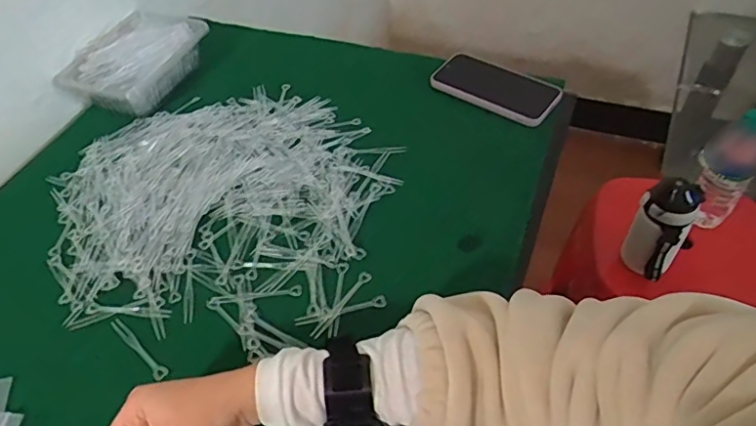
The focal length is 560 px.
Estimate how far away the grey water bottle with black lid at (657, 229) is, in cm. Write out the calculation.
Edges: (684, 178), (643, 277)
Actual size parallel to the image plane ~ 15.9 cm
Size in pixels = sqrt((684 - 643)**2 + (277 - 178)**2) = 107 px
Depth = focal length * actual size / size in pixels = 560 * 15.9 / 107 = 83.2 cm
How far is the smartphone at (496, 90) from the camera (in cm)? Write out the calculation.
Edges: (437, 69), (552, 110)
Actual size parallel to the image plane ~ 16.0 cm
Size in pixels = sqrt((552 - 437)**2 + (110 - 69)**2) = 122 px
Depth = focal length * actual size / size in pixels = 560 * 16.0 / 122 = 73.4 cm
